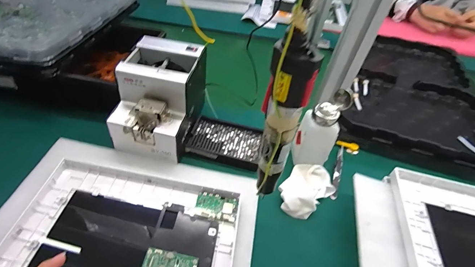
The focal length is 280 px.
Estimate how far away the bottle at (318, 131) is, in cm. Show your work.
Edge pixels: (339, 88), (307, 164)
Physical size ≈ 13.7 cm
Apparent size = √((339 − 307)² + (164 − 88)²) = 82 px
Distance from the camera = focal length × physical size ÷ apparent size = 280 × 13.7 ÷ 82 = 46.8 cm
